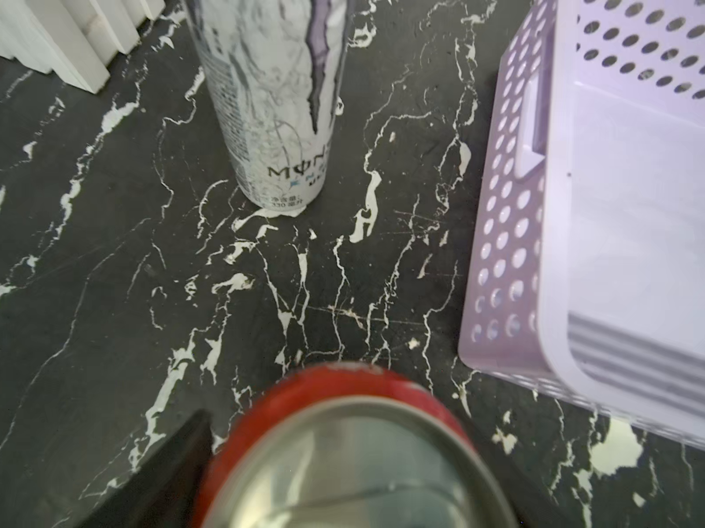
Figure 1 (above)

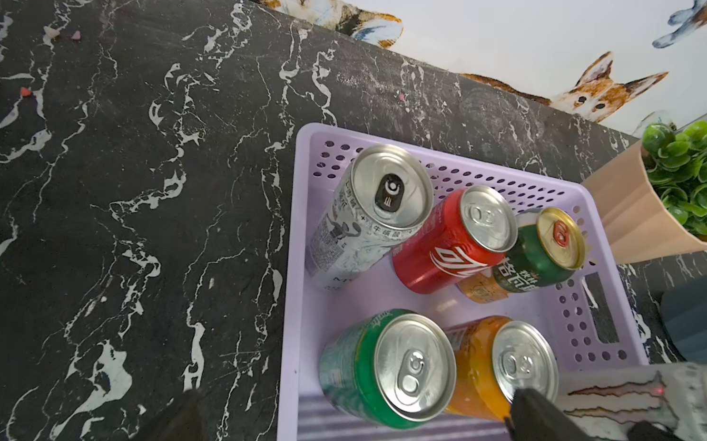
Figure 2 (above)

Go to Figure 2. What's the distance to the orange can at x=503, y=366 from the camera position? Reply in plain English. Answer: The estimated depth of the orange can at x=503, y=366 from the camera is 20.3 centimeters.
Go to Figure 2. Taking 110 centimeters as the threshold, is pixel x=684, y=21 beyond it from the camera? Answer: Nope
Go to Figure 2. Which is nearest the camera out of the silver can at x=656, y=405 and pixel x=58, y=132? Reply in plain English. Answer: Between pixel x=58, y=132 and the silver can at x=656, y=405, the nearer to the camera turns out to be the silver can at x=656, y=405.
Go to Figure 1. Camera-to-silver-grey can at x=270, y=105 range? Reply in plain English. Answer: From the look of it, the silver-grey can at x=270, y=105 is 10.1 centimeters from the camera.
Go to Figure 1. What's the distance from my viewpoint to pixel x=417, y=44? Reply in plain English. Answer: The depth of pixel x=417, y=44 is 24.6 centimeters.
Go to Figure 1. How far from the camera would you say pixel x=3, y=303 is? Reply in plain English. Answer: Relative to the camera, pixel x=3, y=303 sits at a depth of 14.4 centimeters.
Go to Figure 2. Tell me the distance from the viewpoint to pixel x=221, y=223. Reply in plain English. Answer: The z-distance from the camera to pixel x=221, y=223 is 29.8 centimeters.
